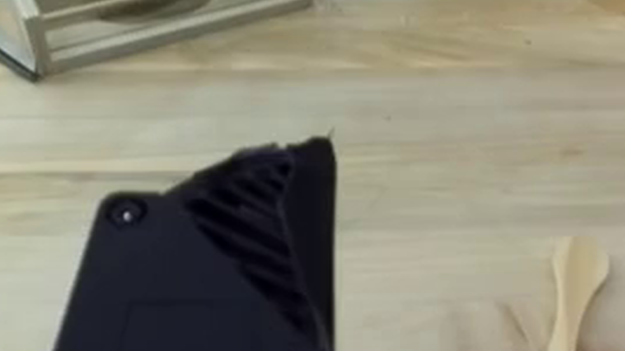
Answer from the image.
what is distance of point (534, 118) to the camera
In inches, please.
18.6
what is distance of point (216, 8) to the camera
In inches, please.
21.7
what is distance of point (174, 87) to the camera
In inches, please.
19.8
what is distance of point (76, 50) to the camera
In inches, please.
20.4
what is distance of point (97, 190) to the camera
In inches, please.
17.2
